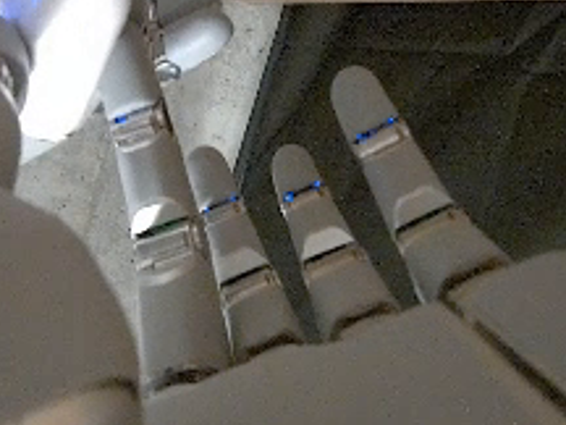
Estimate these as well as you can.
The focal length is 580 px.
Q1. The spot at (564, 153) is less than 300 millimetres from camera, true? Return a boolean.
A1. false

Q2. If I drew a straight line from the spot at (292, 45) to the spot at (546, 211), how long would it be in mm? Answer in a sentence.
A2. The distance of the spot at (292, 45) from the spot at (546, 211) is about 414 millimetres.

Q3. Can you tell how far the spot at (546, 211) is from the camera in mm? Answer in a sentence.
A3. The range from the camera to the spot at (546, 211) is 558 millimetres.

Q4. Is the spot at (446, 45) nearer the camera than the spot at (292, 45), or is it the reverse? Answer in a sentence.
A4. Between the spot at (446, 45) and the spot at (292, 45), the one closer to the camera is the spot at (446, 45).

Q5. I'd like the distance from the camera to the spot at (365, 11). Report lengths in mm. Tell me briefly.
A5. The spot at (365, 11) is at a depth of 745 millimetres.

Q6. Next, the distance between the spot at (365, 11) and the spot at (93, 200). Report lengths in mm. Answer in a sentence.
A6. The spot at (365, 11) and the spot at (93, 200) sit about 424 millimetres from each other.

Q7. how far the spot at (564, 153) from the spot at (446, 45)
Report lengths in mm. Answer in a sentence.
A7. The real-world distance between the spot at (564, 153) and the spot at (446, 45) is approximately 170 millimetres.

